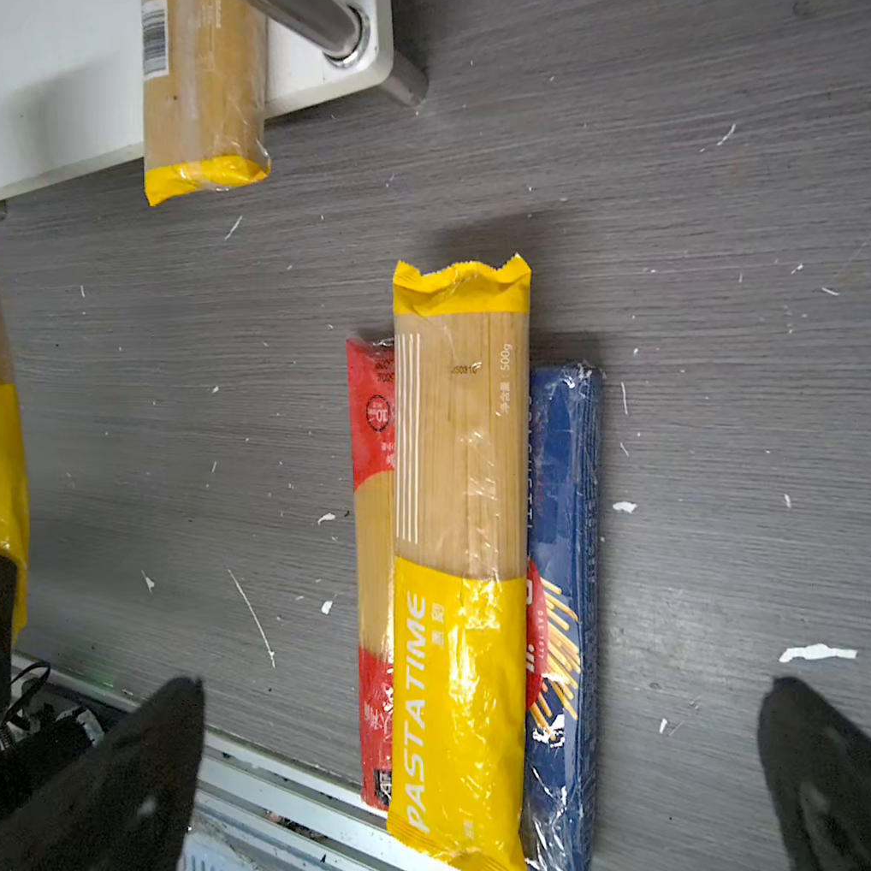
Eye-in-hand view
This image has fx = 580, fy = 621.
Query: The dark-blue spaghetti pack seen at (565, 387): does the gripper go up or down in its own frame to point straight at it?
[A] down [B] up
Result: A
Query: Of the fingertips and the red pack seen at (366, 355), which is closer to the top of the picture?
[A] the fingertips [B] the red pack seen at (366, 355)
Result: B
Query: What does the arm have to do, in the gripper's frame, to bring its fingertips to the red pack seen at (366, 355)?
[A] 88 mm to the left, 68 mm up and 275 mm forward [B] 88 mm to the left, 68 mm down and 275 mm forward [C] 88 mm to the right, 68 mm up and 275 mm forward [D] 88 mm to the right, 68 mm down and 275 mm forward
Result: B
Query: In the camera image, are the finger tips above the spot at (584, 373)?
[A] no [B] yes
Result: A
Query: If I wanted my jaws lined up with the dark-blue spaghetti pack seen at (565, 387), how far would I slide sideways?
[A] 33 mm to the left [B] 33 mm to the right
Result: B
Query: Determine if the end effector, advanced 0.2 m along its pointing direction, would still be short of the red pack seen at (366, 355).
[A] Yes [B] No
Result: A
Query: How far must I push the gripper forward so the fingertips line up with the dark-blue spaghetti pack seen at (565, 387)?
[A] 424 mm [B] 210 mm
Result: B
